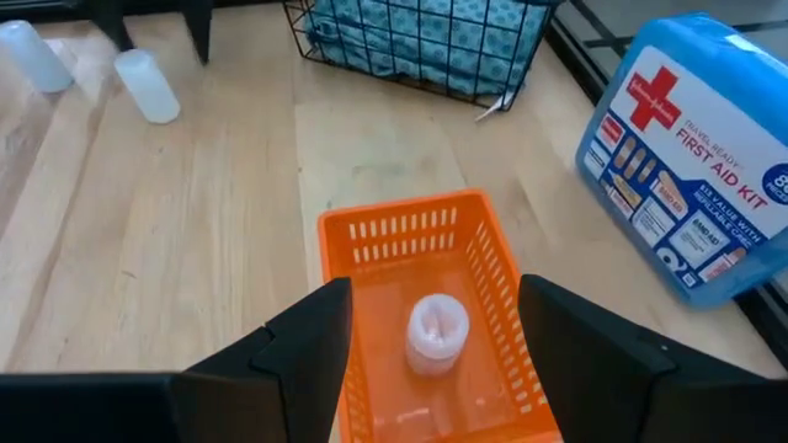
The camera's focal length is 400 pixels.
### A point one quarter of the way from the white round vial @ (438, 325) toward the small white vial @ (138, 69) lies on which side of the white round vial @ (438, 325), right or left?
Left

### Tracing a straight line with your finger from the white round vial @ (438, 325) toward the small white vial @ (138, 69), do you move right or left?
Left

